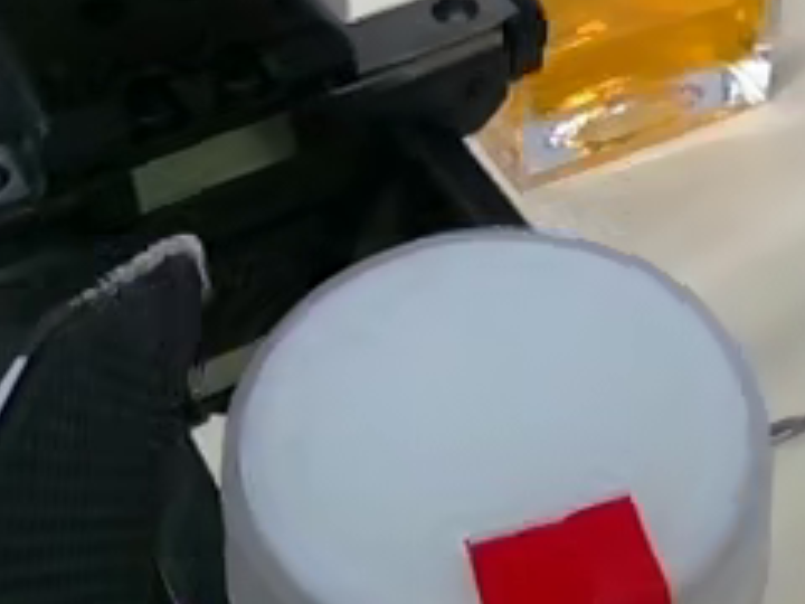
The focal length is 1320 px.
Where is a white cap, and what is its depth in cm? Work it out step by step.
Position in the image: (491, 414)
Opposite edges: (226, 523), (766, 523)
Apparent size = 766 - 226 = 540 px
Real size ≈ 3.4 cm
Distance = focal length * real size / apparent size = 1320 * 3.4 / 540 = 8.3 cm
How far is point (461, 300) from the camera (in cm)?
9.6
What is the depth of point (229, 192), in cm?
15.1
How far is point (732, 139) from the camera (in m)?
0.406
